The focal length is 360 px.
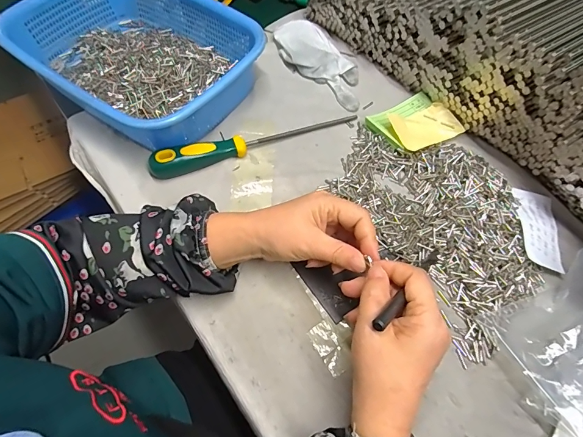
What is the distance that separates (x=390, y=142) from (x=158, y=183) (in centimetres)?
26.8

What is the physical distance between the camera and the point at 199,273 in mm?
300

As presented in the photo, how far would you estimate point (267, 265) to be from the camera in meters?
0.358

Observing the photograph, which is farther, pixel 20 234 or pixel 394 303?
pixel 20 234

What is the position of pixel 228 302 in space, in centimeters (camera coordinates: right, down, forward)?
(-5.9, 7.9, 33.8)

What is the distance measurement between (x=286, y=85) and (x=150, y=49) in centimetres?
18.8

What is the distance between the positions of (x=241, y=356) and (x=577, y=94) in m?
0.365

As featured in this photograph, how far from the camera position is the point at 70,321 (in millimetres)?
309

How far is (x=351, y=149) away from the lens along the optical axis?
43.0 cm

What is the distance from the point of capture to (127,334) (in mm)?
522

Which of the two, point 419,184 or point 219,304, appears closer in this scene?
point 219,304

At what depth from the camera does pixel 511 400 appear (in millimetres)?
302

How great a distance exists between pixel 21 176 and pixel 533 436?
89.6 cm

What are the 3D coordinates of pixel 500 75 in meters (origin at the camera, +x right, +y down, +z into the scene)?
(0.217, -0.148, 0.372)

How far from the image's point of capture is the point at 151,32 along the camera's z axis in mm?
514

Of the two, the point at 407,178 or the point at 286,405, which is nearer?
the point at 286,405

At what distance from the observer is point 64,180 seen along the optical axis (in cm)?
72.6

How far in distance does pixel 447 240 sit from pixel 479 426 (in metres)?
0.163

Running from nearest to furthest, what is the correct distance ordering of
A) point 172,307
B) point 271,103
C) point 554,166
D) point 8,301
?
point 8,301, point 554,166, point 271,103, point 172,307

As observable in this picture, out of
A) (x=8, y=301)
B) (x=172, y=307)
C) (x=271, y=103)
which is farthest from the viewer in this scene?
(x=172, y=307)

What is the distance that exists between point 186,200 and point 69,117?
0.779 feet

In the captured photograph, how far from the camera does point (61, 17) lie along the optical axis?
18.61 inches

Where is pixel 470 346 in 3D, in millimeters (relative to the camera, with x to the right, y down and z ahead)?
(160, 115, 321)
